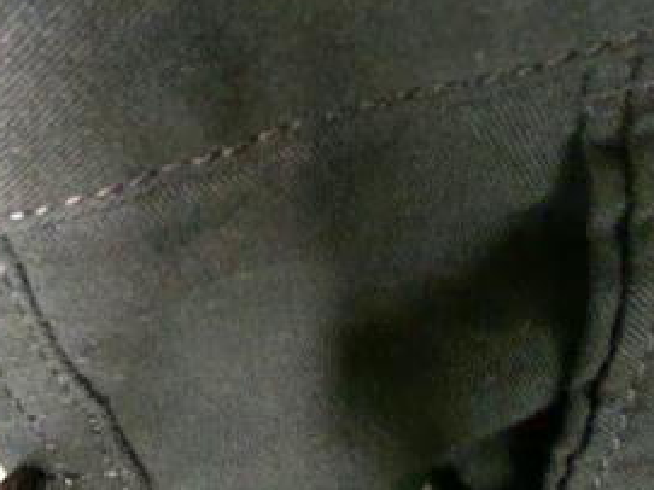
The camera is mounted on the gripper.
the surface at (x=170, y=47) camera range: 6.9 cm
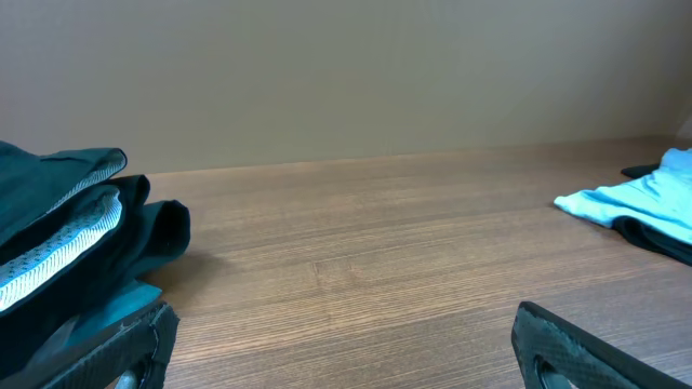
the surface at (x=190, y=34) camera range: 48.7 cm
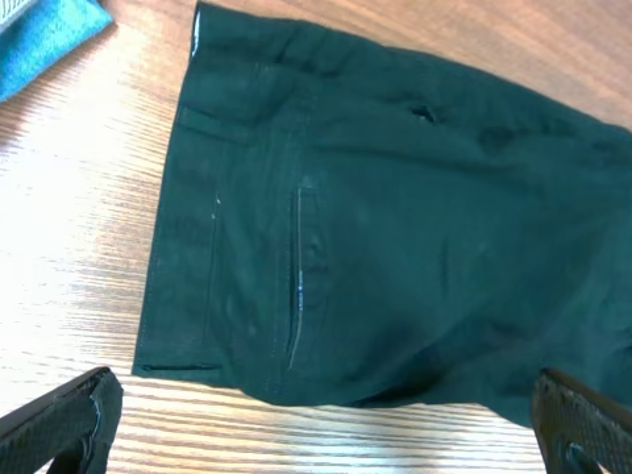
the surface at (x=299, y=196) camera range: 29.5 cm
